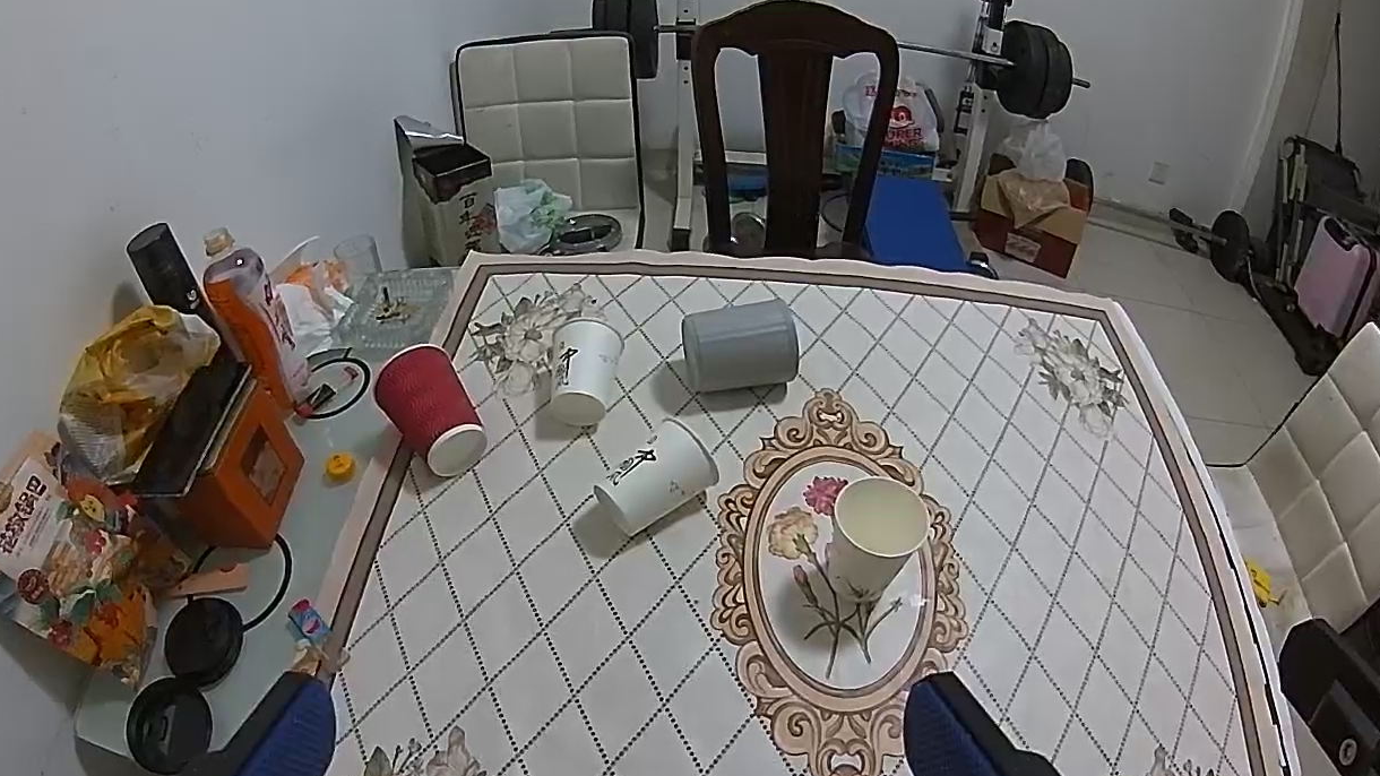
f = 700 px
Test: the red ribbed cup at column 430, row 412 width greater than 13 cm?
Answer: No.
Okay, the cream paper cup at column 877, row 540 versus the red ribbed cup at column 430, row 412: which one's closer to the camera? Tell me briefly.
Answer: Pretty sure it's the cream paper cup.
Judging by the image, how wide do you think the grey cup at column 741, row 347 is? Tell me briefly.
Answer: Around 11.0 cm, I'd say.
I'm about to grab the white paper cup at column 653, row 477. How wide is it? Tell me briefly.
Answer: I'd estimate 6.0 cm.
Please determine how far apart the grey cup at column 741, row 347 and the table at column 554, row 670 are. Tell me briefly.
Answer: Around 33.9 cm, point to point.
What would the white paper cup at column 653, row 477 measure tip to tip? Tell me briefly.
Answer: Maybe 9.7 cm.
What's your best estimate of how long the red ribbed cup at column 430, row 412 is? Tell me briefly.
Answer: Approximately 12.9 cm.
